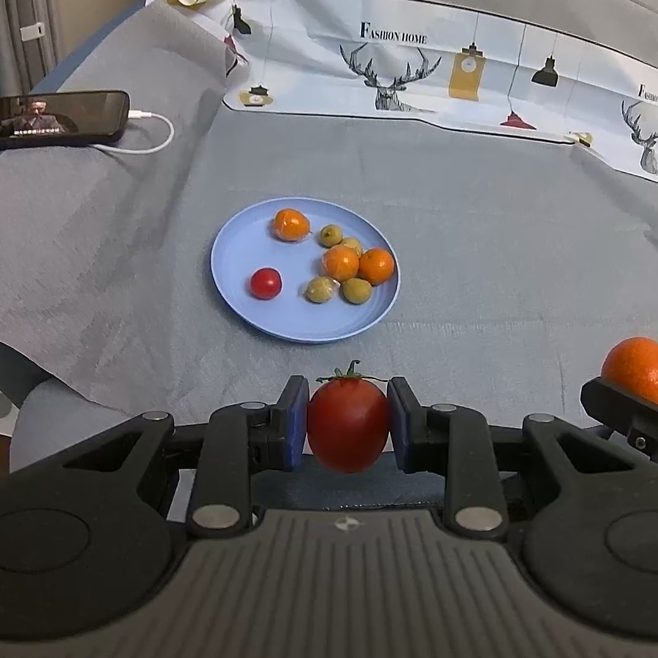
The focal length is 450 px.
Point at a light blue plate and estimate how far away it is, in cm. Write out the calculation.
Pixel: (243, 297)
Edges: (211, 251), (399, 290)
Span in pixels = sqrt((399 - 211)^2 + (290 - 251)^2) = 192 px
Real span ≈ 19.5 cm
Depth = focal length * real span / span in pixels = 450 * 19.5 / 192 = 45.7 cm
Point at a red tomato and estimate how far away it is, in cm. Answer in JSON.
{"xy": [349, 429], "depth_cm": 12.6}
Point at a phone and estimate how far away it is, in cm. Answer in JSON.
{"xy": [47, 120], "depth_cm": 30.5}
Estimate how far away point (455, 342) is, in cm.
44.8
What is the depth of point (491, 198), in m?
0.619
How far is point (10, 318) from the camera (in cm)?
21.8
